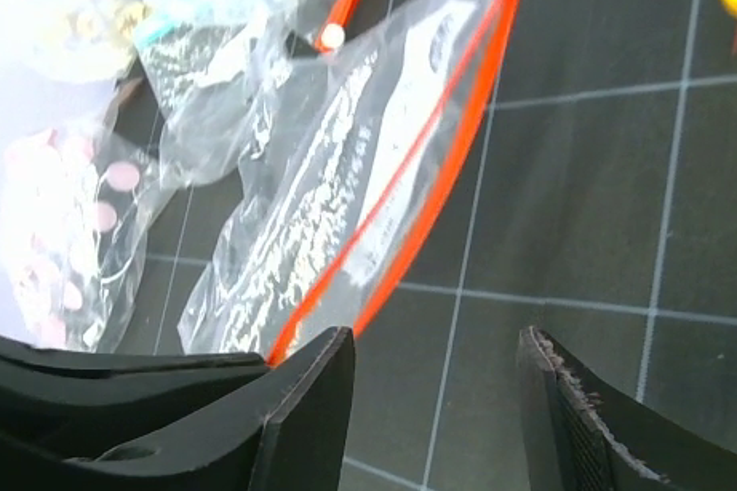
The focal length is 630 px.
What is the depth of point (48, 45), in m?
0.70
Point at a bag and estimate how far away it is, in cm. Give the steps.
Pixel: (82, 194)
Edge pixels: (54, 128), (121, 334)
Size in the image = √((121 - 54)² + (334 - 128)²) = 217 px
True size ≈ 18.7 cm
Depth = focal length × true size / size in the image = 630 × 18.7 / 217 = 54.3 cm
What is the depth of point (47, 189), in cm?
53.6
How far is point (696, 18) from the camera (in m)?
0.29
